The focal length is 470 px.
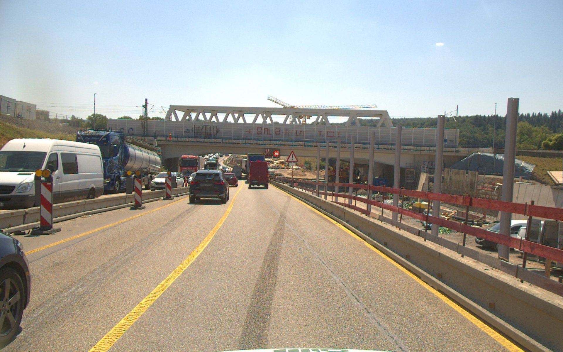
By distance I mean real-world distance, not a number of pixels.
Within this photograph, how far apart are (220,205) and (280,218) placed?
21.8 ft

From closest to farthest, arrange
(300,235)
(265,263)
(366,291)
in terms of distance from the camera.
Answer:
(366,291), (265,263), (300,235)

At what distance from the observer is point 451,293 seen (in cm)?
612

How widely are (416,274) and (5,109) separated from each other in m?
69.8

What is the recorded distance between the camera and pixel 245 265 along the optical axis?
313 inches

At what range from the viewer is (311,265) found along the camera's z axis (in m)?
7.94

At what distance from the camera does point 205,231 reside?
12508mm

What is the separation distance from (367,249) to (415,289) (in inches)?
131

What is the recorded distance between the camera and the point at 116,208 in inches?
742

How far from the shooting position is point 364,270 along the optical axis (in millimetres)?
7605

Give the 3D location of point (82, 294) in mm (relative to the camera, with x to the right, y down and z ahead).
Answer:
(-2539, 1444, 5905)

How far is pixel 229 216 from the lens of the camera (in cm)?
1658

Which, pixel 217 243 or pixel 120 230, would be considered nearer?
pixel 217 243

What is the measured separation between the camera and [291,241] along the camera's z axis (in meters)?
10.7

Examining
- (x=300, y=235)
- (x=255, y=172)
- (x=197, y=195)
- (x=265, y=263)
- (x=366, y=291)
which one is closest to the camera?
(x=366, y=291)

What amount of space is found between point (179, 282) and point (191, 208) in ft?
44.7

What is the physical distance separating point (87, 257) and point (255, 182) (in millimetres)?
37379

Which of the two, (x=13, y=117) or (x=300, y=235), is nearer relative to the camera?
(x=300, y=235)

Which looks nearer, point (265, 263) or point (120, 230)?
point (265, 263)

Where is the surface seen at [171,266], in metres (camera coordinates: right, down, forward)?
(-1.86, 1.44, 7.71)

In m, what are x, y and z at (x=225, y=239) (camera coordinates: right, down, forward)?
(-1.39, 1.45, 10.86)

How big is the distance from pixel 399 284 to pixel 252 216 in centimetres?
1064

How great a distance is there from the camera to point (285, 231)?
500 inches
